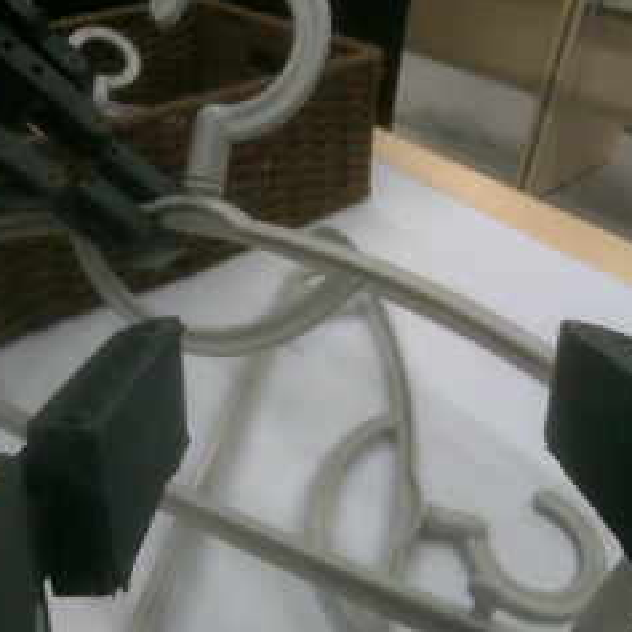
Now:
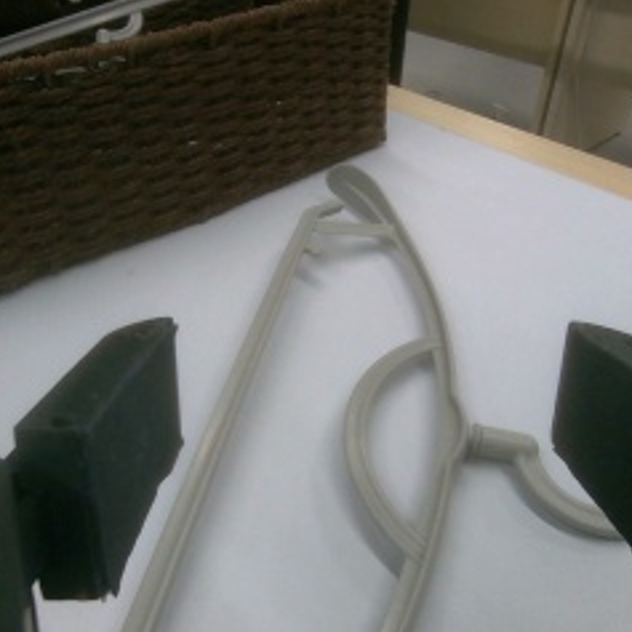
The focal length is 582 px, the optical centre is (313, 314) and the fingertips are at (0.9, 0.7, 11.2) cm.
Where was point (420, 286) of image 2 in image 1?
[391, 359]
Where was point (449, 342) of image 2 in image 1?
[413, 419]
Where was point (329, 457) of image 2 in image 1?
[295, 528]
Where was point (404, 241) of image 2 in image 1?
[379, 310]
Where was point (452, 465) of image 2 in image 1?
[407, 542]
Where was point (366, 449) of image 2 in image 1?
[329, 525]
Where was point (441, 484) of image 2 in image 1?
[395, 559]
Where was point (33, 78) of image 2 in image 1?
[36, 153]
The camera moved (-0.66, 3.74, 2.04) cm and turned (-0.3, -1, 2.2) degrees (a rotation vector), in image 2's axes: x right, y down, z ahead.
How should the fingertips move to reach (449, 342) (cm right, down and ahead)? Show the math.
Same point in image 1: (413, 419)
Lens distortion: small
Without the rotation = (413, 419) rotated by (0.3, 1, -2.2) degrees = (427, 412)
Disparity in y = 412 − 342 = 70 px
Pixels from centre = 412 − 314 = 98 px
Depth = (focal length × move down − pixels from centre × move ahead) / disparity = (582 × 3.74 − 98 × 2.04) / 70 = (2176.68 − 199.92) / 70 = 1976.76 / 70 = 28.2 cm
Right of the camera = (x − centre x) × depth / focal length = (449 − 313) × 28.2 / 582 = 6.6 cm
Down from the camera = (y − centre y) × depth / focal length = (342 − 314) × 28.2 / 582 = 1.4 cm
From the fingertips = (right, down, depth) − fingertips = (6.6, 1.4, 28.2) − (0.9, 0.7, 11.2) = (5.7, 0.7, 17.0) cm
Between the fingers? no
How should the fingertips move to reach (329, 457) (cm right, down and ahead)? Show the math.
Same point in image 1: (295, 528)
Lens distortion: small
Without the rotation = (295, 528) rotated by (0.3, 1, -2.2) degrees = (313, 525)
Disparity in y = 525 − 457 = 68 px
Pixels from centre = 525 − 314 = 211 px
Depth = (focal length × move down − pixels from centre × move ahead) / disparity = (582 × 3.74 − 211 × 2.04) / 68 = (2176.68 − 430.44) / 68 = 1746.24 / 68 = 25.7 cm
Right of the camera = (x − centre x) × depth / focal length = (329 − 313) × 25.7 / 582 = 0.7 cm
Down from the camera = (y − centre y) × depth / focal length = (457 − 314) × 25.7 / 582 = 6.3 cm
From the fingertips = (right, down, depth) − fingertips = (0.7, 6.3, 25.7) − (0.9, 0.7, 11.2) = (-0.2, 5.6, 14.5) cm
Between the fingers? no
